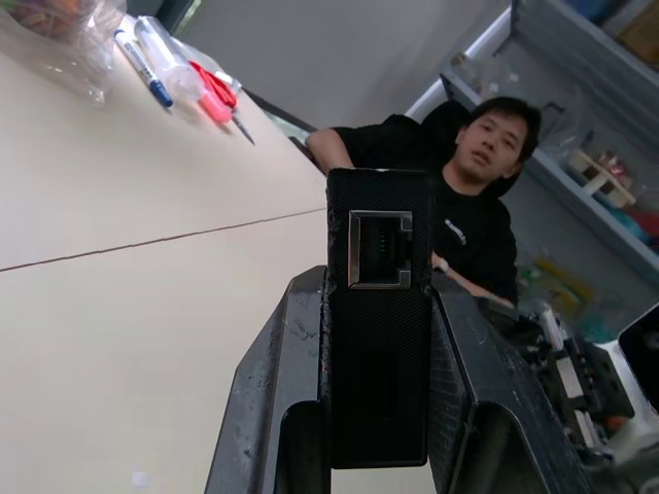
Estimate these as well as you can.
Is the surface at (494, 121) more distant from the camera than 40 cm? Reply YES or NO. YES
Find the distance between the surface at (341, 131) and the camera. I need it in cm. about 104.3 cm
Depth reading at the surface at (155, 241)? I need it in cm. about 26.0 cm
From where the camera is, is the surface at (207, 110) the more distant one compared to the surface at (604, 361)? Reply YES or NO. YES
what depth is the surface at (410, 296) at
I need it in cm. about 8.0 cm
Give the 3D distance separating the surface at (404, 327) and the surface at (155, 241). I need it in cm. about 22.1 cm
